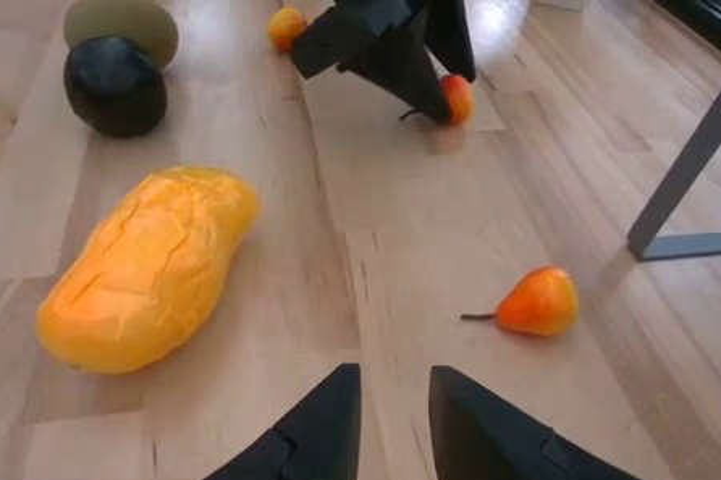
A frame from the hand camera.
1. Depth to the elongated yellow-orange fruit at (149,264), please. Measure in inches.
7.6 inches
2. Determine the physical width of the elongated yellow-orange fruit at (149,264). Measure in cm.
5.5 centimeters
